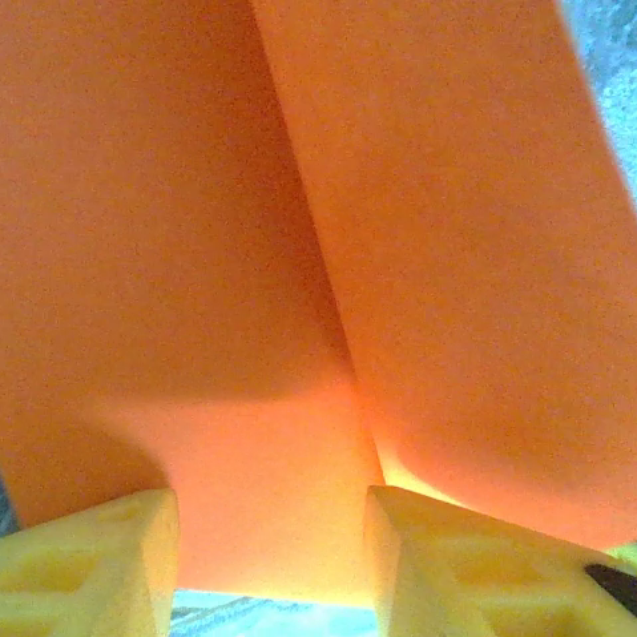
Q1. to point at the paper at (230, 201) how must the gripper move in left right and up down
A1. I'd say 6 mm to the left and 54 mm up.

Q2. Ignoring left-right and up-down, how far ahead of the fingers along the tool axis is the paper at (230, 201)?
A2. 9 mm more.

